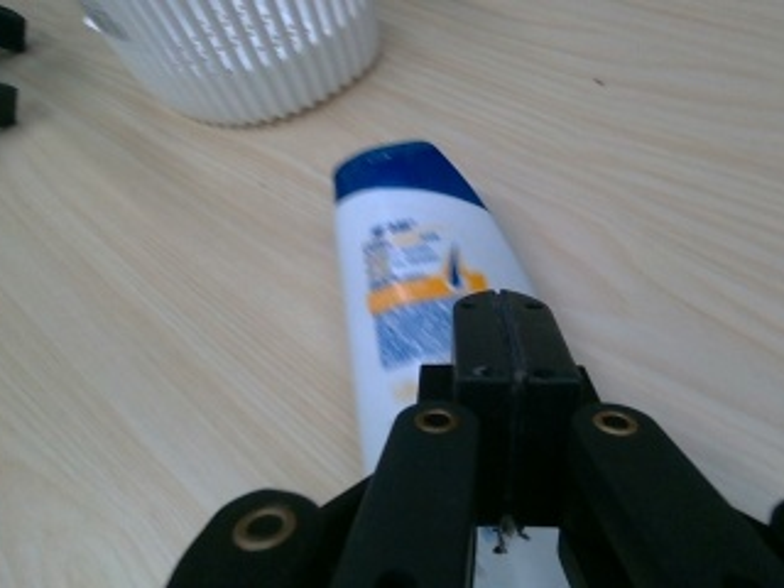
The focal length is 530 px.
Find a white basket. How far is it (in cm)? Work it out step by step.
Location: (238, 60)
Endpoints: (126, 62), (371, 62)
Size in pixels = 371 - 126 = 245 px
True size ≈ 11.4 cm
Distance = focal length * true size / size in pixels = 530 * 11.4 / 245 = 24.7 cm
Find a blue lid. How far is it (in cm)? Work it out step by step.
Location: (405, 165)
Endpoints: (336, 171), (459, 175)
Size in pixels = sqrt((459 - 336)^2 + (175 - 171)^2) = 123 px
True size ≈ 4.5 cm
Distance = focal length * true size / size in pixels = 530 * 4.5 / 123 = 19.4 cm
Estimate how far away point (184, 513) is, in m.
0.17
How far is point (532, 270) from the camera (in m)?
0.20
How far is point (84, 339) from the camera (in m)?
0.21
